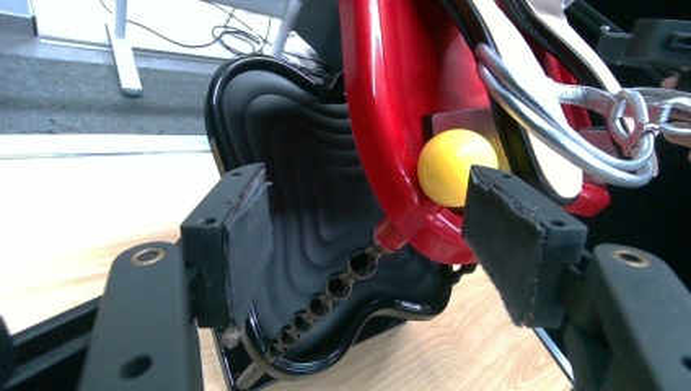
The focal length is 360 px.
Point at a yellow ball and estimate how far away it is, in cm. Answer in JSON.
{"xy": [457, 150], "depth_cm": 13.6}
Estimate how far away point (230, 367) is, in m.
0.355
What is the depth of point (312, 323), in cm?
24.2
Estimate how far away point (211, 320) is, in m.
0.079
